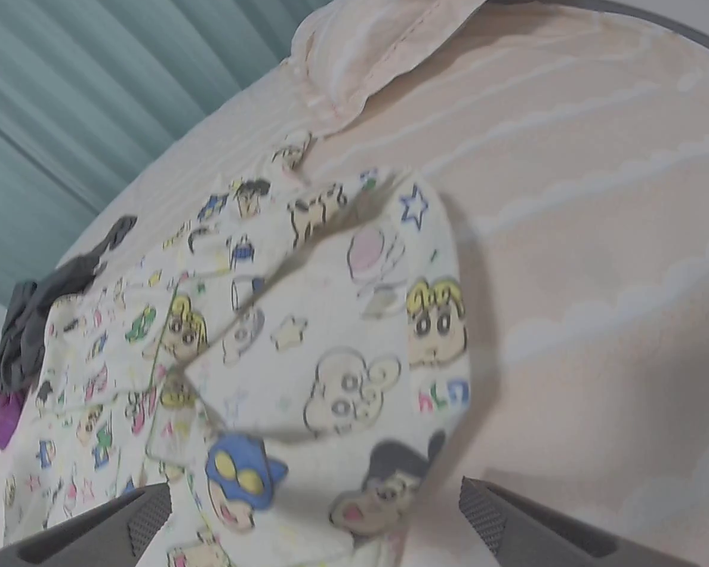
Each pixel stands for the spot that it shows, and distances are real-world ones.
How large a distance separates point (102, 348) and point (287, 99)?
484mm

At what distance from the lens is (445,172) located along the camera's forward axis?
208mm

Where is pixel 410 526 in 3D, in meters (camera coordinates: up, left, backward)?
(-0.091, -0.025, -0.096)

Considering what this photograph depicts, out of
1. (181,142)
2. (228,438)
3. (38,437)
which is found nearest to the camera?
(228,438)

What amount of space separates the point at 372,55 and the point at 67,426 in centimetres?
54.9

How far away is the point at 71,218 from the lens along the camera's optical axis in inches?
54.15

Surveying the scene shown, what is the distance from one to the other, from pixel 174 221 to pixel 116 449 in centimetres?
33.5

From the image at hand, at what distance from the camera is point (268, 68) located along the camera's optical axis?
1.205m

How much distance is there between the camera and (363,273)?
0.177m

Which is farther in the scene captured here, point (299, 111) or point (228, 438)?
point (299, 111)

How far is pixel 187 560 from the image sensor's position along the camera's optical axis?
10.3 cm

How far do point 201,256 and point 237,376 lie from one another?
0.385 ft

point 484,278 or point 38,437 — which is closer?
point 484,278

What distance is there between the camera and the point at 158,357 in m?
0.189

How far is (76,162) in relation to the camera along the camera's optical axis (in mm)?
1183

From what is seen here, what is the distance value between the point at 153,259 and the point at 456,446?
0.369 meters

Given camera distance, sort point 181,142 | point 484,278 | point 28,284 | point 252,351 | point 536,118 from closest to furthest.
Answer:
point 484,278 < point 252,351 < point 536,118 < point 28,284 < point 181,142

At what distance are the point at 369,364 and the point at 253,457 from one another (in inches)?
2.54

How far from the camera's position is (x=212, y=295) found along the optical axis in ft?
0.671

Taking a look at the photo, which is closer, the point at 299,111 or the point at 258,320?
the point at 258,320

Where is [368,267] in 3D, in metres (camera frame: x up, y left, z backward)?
(0.009, -0.008, -0.177)

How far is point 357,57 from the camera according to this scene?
1.036ft

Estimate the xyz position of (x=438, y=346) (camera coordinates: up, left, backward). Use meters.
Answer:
(-0.024, -0.033, -0.119)
